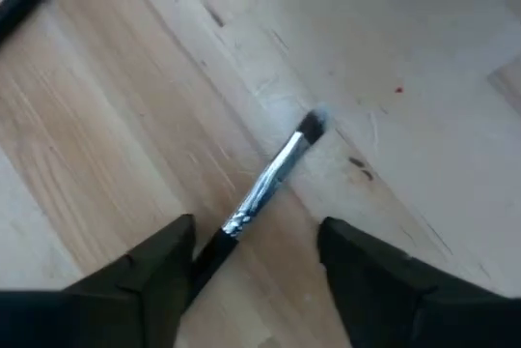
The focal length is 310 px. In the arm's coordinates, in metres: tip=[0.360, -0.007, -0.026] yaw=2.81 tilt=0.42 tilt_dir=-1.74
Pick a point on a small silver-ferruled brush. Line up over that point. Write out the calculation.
Small silver-ferruled brush: at (262, 188)
Spot straight below the gripper: (257, 227)
Gap right in the picture ≈ 0.002 m
Gap up in the picture ≈ 0.013 m
Picture right, in the arm's axes = (cos(yaw), sin(yaw)) = (cos(2.81), sin(2.81)) = (-0.946, 0.326)
Picture up, in the arm's axes = (-sin(yaw), cos(yaw)) = (-0.326, -0.946)
Move = gap right * picture right + gap up * picture up = 0.002 * (-0.946, 0.326) + 0.013 * (-0.326, -0.946) = (-0.006, -0.012) m
New position = tip + move = (0.360, -0.007) + (-0.006, -0.012) = (0.354, -0.019) m
Distance to move = sqrt((-0.006)^2 + (-0.012)^2) = 0.013 m
Lined up already (within 0.02 m)? 0.013 < 0.02, so yes
